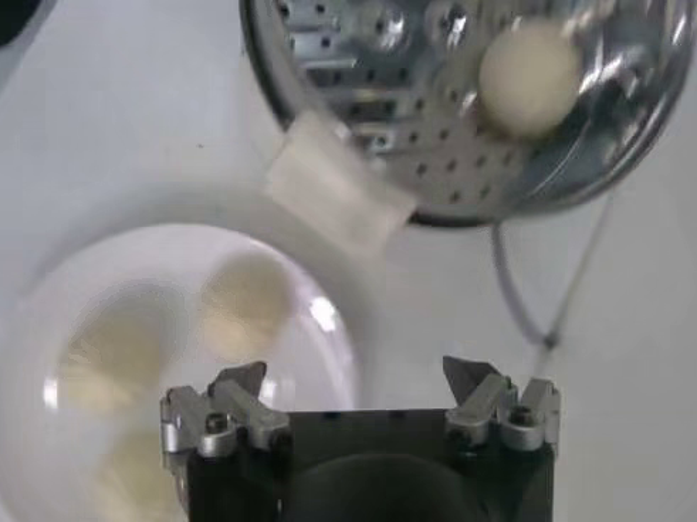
Of the spot at <454, 463> and the white steamer handle at <339, 195>, the camera is farther from the white steamer handle at <339, 195>.
From the viewpoint of this photo, the spot at <320, 376> is 45.7 centimeters away.
The spot at <484, 494> lies at roughly 12.9 centimeters from the camera.
The front-to-back separation from the spot at <655, 34> back to the spot at <584, 348> is 22.8 centimeters.
A straight line from the spot at <320, 376> to the white steamer handle at <339, 195> would be 24.0 centimeters long.
The camera is separated from the spot at <290, 383> by 45.5 centimeters.
The scene depth at the spot at <48, 450> is 39.4 centimeters.
The segment joining the spot at <655, 34> and the spot at <290, 383> has a length of 40.8 centimeters.
